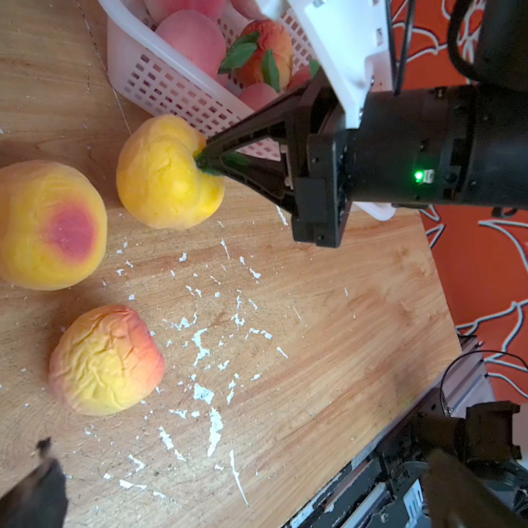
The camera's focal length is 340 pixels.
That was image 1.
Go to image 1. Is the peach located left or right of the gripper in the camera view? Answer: left
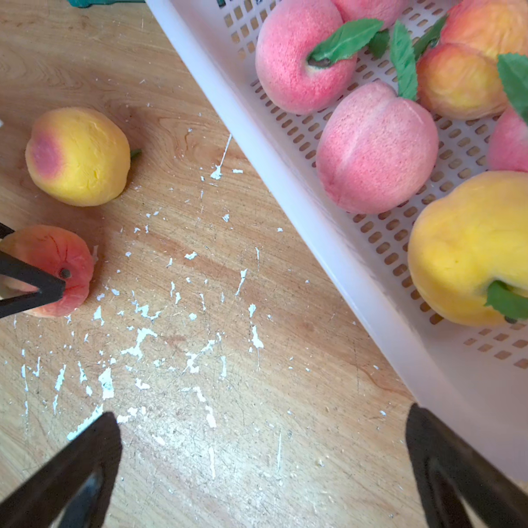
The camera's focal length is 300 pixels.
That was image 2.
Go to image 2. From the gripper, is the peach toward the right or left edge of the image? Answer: right
